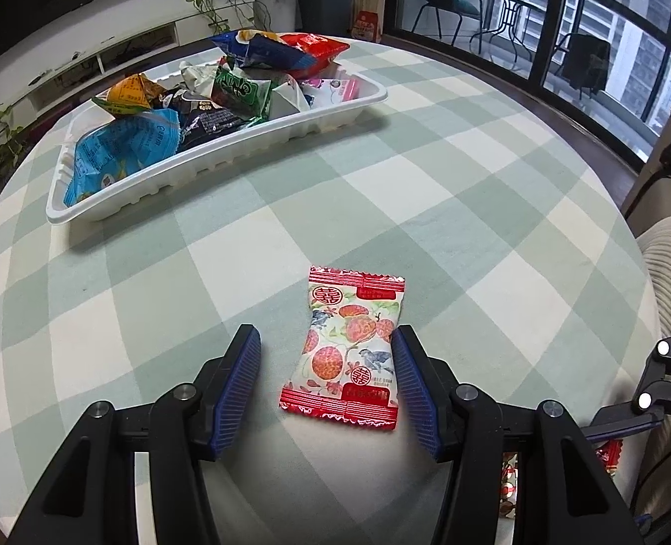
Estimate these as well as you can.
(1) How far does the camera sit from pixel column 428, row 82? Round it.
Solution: Estimated at 31 cm.
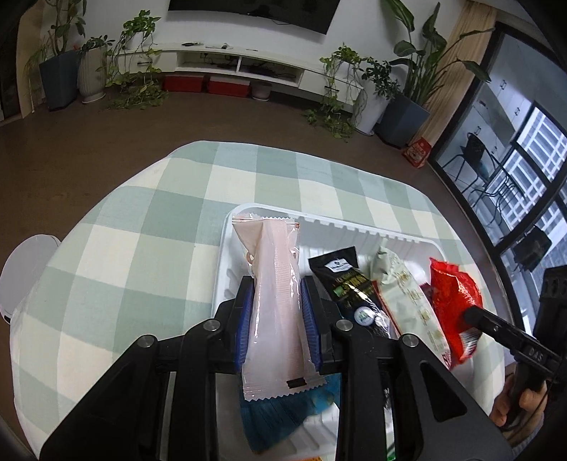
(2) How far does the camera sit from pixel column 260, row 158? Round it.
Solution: Estimated at 27 cm.
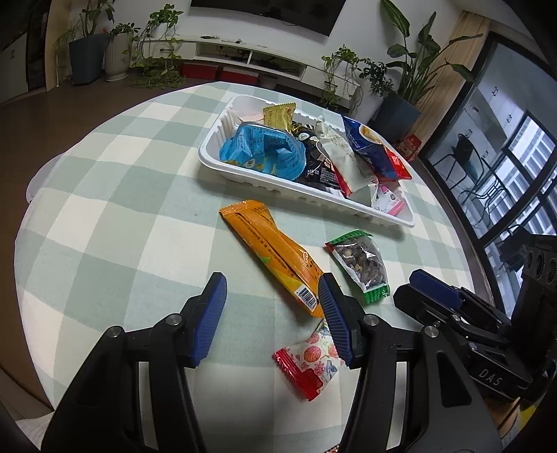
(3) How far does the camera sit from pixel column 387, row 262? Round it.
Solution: Estimated at 22 cm.
